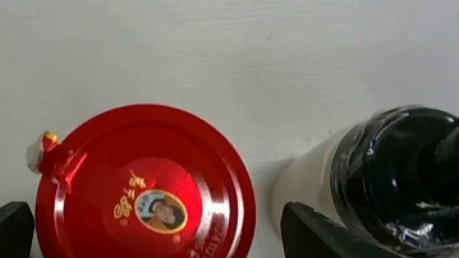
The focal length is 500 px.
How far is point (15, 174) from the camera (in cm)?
28.1
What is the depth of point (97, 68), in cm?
29.7
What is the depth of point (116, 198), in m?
0.146
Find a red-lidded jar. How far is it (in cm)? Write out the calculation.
Position in the image: (145, 203)
Edges: (38, 239), (250, 186)
Size in the image = sqrt((250 - 38)**2 + (239 - 186)**2) = 219 px
Actual size ~ 6.5 cm
Distance from the camera = focal length * actual size / size in the image = 500 * 6.5 / 219 = 14.8 cm
